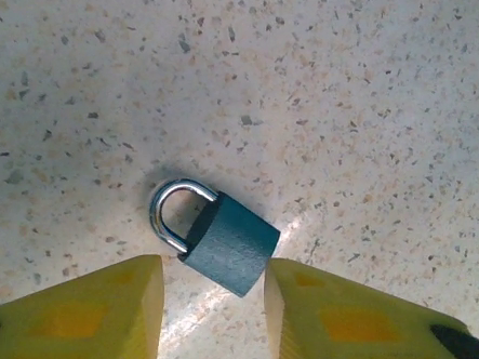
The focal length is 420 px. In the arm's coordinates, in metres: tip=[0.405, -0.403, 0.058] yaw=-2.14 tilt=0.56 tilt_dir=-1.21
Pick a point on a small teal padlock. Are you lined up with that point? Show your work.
Small teal padlock: at (230, 243)
Going straight down, the gripper lands at: (170, 233)
Error right in the picture ~ 0.017 m
Error up in the picture ~ -0.004 m
Picture right, in the arm's axes = (cos(yaw), sin(yaw)) = (cos(-2.14), sin(-2.14)) = (-0.539, -0.842)
Picture up, in the arm's axes = (-sin(yaw), cos(yaw)) = (0.842, -0.539)
Move = error right * picture right + error up * picture up = 0.017 * (-0.539, -0.842) + (-0.004) * (0.842, -0.539) = (-0.013, -0.012) m
Target = tip + move = (0.405, -0.403) + (-0.013, -0.012) = (0.392, -0.415) m
Distance to move = sqrt((-0.013)**2 + (-0.012)**2) = 0.018 m
Lined up (within 0.02 m)? 0.018 < 0.02, so yes
